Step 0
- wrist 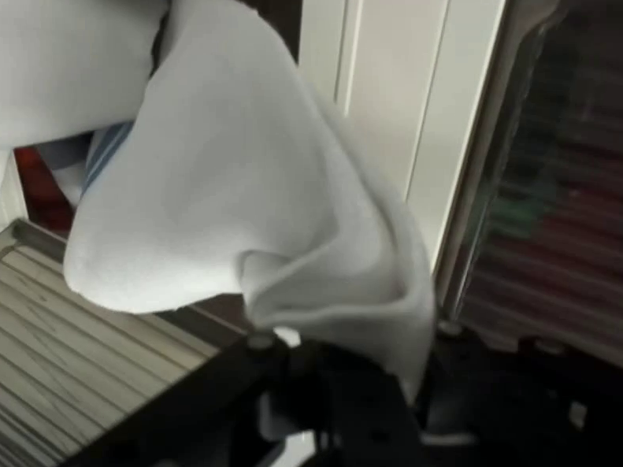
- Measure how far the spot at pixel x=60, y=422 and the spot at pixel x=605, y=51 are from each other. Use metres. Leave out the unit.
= 0.289
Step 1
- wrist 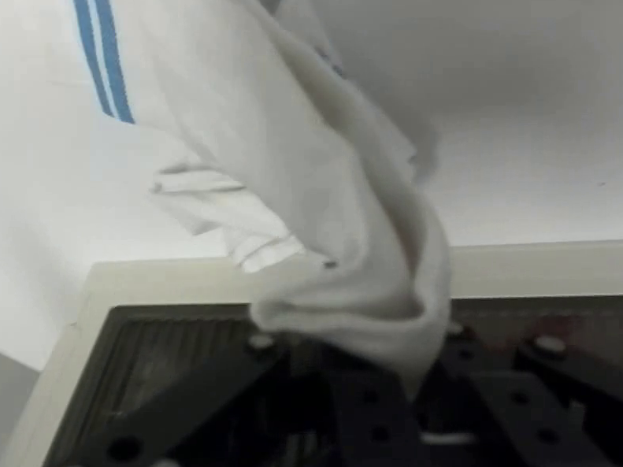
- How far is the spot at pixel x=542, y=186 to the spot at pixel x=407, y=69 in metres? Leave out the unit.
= 0.121
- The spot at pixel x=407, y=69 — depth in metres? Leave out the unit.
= 0.338
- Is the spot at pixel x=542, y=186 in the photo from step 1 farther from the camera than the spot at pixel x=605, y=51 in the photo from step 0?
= yes
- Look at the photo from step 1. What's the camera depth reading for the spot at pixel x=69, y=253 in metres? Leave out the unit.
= 0.481
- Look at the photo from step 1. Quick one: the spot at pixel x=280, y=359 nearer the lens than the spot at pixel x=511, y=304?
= yes
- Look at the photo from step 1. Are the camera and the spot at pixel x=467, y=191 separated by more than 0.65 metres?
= no
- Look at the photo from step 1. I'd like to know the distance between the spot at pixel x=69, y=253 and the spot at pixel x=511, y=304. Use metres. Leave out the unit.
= 0.350
